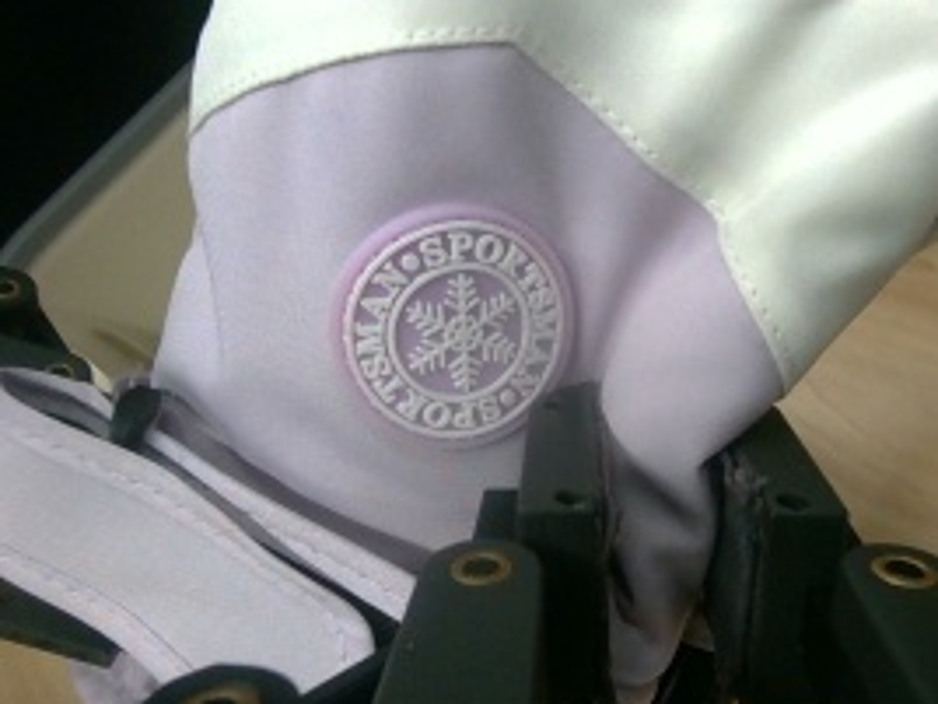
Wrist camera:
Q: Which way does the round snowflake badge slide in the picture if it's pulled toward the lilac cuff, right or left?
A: Right.
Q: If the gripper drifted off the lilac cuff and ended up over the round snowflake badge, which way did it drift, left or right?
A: Left.
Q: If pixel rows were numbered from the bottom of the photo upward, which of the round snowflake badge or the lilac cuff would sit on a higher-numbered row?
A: The round snowflake badge.
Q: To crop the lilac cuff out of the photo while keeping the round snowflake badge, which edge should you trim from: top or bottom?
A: Bottom.
